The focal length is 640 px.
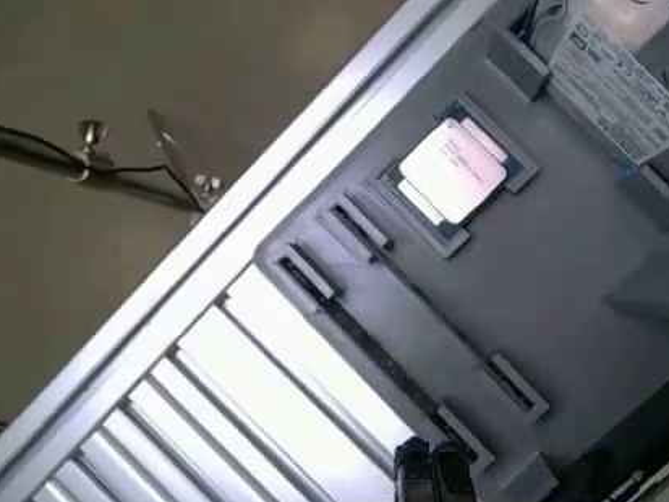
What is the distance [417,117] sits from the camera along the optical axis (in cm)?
33.1

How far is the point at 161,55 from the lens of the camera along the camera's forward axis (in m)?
1.232

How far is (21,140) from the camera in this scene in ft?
1.440

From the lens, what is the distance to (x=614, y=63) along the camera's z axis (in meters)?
0.237

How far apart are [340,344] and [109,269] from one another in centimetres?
99.7

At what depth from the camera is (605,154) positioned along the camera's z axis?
31.5 cm

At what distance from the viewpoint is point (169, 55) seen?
48.40 inches

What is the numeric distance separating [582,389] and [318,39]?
39.37 inches

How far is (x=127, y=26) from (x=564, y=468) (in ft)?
3.909

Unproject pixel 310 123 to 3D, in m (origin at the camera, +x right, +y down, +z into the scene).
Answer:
(-0.012, -0.067, 0.342)

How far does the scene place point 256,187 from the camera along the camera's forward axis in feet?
1.128

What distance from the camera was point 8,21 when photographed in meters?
1.286

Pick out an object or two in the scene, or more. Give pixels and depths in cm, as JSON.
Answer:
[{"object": "ram", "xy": [379, 357], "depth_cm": 32.3}]

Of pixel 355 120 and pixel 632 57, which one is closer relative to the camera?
pixel 632 57

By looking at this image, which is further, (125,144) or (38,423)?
(125,144)

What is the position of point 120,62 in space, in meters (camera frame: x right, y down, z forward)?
(-0.398, -0.352, 1.244)

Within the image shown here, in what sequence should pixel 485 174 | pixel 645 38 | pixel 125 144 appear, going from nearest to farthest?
pixel 645 38 < pixel 485 174 < pixel 125 144

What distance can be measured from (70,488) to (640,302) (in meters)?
0.306
